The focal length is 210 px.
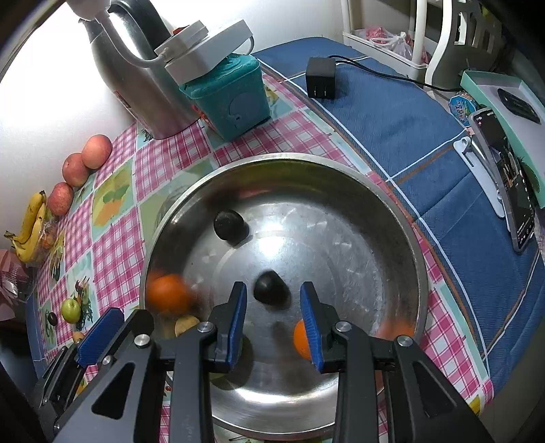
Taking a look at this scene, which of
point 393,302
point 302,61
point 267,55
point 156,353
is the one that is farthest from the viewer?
point 267,55

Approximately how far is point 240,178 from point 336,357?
0.159 m

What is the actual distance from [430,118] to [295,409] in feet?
1.175

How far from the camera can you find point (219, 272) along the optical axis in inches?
7.24

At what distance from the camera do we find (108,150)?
11.89 inches

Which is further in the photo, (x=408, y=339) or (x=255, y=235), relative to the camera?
(x=255, y=235)

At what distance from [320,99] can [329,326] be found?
26.6cm

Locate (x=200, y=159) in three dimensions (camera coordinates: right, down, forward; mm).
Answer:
(-87, -92, 234)

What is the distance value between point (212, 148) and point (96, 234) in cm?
23.0

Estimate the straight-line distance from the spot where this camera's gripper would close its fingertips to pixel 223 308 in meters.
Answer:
0.045

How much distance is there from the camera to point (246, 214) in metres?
0.193

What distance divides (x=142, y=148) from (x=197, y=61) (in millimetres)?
213

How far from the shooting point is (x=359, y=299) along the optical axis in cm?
14.9

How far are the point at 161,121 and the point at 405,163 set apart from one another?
1.048 ft

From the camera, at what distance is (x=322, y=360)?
6.3 centimetres

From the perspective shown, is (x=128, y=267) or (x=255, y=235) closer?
(x=255, y=235)

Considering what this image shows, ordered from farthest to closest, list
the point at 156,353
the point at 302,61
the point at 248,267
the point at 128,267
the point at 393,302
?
1. the point at 302,61
2. the point at 128,267
3. the point at 248,267
4. the point at 393,302
5. the point at 156,353

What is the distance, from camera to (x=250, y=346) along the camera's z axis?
15.7 centimetres

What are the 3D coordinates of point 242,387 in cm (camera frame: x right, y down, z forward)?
(-2.5, 13.3, 14.4)

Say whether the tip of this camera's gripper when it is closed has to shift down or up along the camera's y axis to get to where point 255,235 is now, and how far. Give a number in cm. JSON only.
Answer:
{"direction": "up", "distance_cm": 3.6}

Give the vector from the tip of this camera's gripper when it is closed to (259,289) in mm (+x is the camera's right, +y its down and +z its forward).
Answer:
(-10, 4, 23)

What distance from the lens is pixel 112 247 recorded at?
0.227m

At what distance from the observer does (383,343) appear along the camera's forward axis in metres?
0.067

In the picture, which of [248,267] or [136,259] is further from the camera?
[136,259]

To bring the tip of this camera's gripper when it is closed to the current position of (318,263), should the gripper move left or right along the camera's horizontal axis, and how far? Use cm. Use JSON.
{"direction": "right", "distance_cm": 3.7}

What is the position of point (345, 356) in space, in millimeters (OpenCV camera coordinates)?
(26, 44, 62)

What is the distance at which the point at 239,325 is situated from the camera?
86mm
